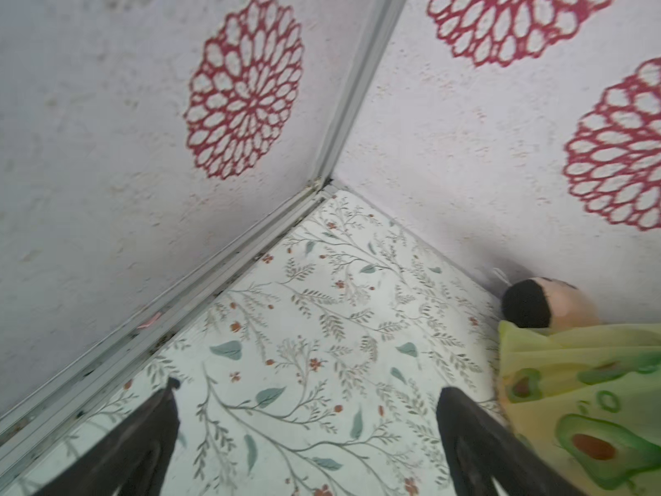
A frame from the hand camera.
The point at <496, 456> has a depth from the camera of 2.8 in.
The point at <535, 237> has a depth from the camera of 16.8 in.
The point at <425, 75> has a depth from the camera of 14.7 in.
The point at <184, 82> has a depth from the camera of 8.3 in.
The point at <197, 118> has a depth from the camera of 9.4 in.
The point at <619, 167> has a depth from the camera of 13.6 in.
